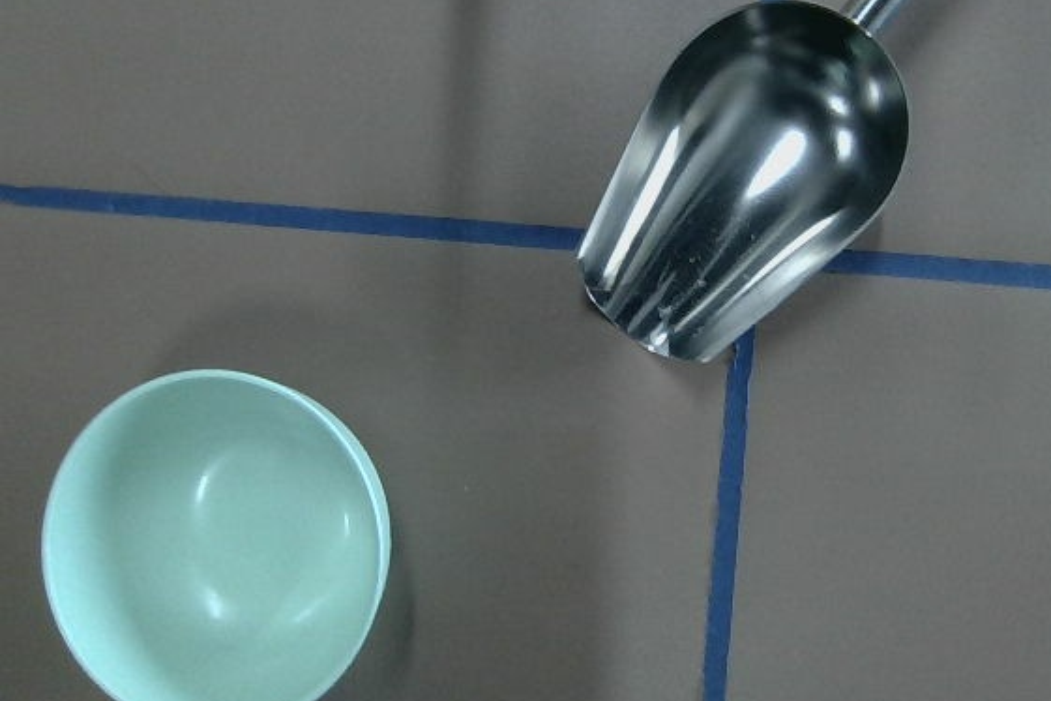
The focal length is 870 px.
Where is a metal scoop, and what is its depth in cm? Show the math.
Position in the image: (763, 154)
Edge pixels: (712, 24), (906, 137)
Size in the image = √((906 - 712)² + (137 - 24)²) = 225 px
Actual size ≈ 8.5 cm
Distance from the camera = focal length · actual size / size in the image = 870 · 8.5 / 225 = 32.9 cm
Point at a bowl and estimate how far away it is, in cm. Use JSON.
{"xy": [218, 529], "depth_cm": 38.3}
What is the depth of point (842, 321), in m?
0.363
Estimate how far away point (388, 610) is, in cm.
38.1
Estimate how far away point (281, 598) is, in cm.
37.8
